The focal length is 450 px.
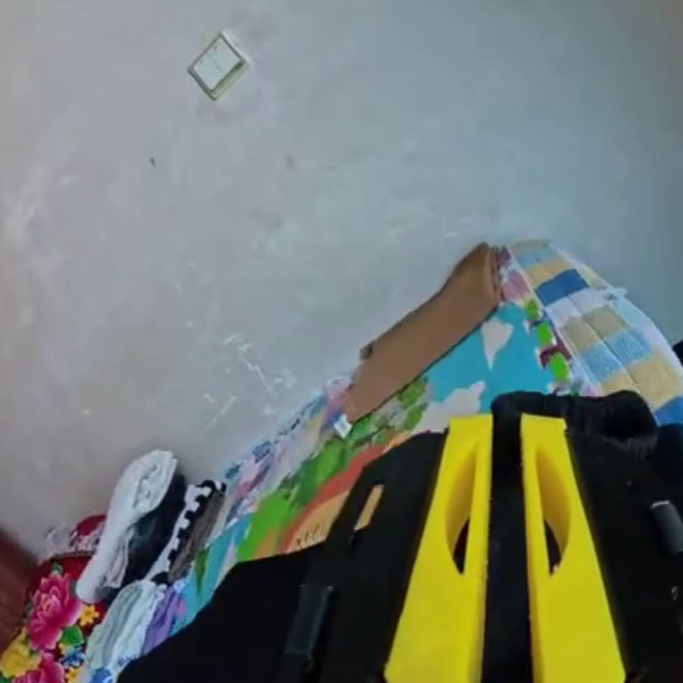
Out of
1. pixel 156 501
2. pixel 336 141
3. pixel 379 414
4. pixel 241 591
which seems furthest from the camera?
pixel 156 501

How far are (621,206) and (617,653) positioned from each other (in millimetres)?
1210

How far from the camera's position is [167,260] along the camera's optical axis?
126.0 centimetres

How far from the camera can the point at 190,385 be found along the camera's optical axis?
1434 millimetres

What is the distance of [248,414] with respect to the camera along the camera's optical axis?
1448 mm

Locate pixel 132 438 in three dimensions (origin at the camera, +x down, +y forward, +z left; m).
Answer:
(0.309, 1.575, 0.772)

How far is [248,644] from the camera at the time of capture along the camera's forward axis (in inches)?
23.84

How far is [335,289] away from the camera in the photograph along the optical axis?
1219mm

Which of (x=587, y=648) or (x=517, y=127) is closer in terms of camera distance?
(x=587, y=648)

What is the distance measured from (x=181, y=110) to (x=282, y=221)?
40.1cm

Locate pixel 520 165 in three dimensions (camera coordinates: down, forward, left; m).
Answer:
(-0.442, 0.997, -0.401)

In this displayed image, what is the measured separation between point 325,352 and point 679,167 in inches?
43.01

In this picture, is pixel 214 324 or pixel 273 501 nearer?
pixel 273 501

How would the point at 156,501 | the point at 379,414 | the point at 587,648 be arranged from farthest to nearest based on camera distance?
1. the point at 156,501
2. the point at 379,414
3. the point at 587,648

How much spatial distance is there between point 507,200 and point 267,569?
96.0 cm

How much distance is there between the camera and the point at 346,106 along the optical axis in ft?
3.34

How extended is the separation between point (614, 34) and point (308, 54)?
2.333 feet

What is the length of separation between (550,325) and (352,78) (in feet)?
2.50

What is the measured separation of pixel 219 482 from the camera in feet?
5.08

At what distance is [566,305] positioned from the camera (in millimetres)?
641

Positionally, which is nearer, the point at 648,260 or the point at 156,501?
the point at 648,260

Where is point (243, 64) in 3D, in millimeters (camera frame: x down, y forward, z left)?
(-660, 1015, 282)

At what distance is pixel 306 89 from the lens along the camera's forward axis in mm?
1017
